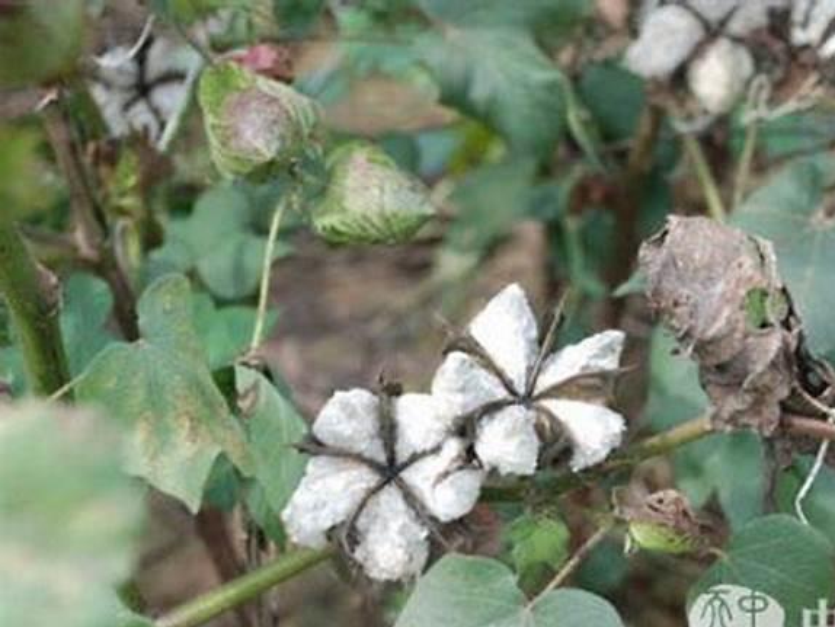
Q1. What depth would a depth sensor at the camera report for the twig at (632, 204)?
A1. 135.8 centimeters.

Q2. Along the viewing direction, how far away is the green leaf at (166, 397)?
A2. 98.9 centimeters.

Q3. I need the actual distance from the spot at pixel (181, 424) to the twig at (632, 204), not the on-screen one.
A3. 41.1 centimeters.

Q4. Estimate depth: the withered leaf at (745, 335).
A4. 93.0 centimeters.

